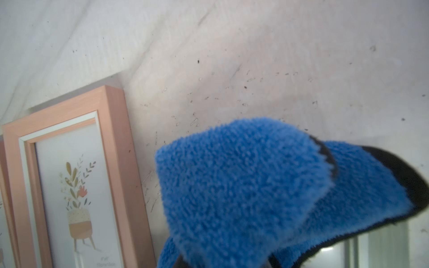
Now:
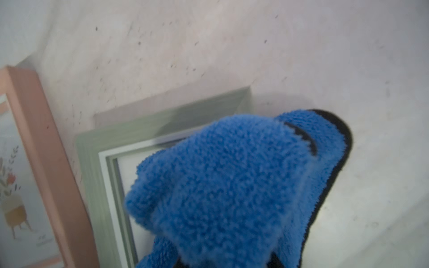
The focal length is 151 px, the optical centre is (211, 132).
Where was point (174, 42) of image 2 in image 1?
[290, 94]
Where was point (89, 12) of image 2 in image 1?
[193, 43]
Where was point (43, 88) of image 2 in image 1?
[127, 108]
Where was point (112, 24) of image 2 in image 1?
[217, 61]
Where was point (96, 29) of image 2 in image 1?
[198, 61]
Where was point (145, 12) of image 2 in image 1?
[260, 56]
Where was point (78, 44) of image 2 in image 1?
[175, 72]
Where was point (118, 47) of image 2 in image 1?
[220, 86]
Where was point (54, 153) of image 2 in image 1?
[131, 177]
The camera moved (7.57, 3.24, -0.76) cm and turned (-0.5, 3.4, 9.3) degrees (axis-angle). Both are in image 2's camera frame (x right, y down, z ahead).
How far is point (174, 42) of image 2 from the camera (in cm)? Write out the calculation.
Match in image 1: (290, 94)
Lens distortion: small, but non-square pixels can throw off triangulation
Depth ≈ 12.1 cm
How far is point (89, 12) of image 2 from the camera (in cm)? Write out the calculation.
Match in image 1: (193, 43)
Lens distortion: small, but non-square pixels can throw off triangulation
Depth ≈ 13.6 cm
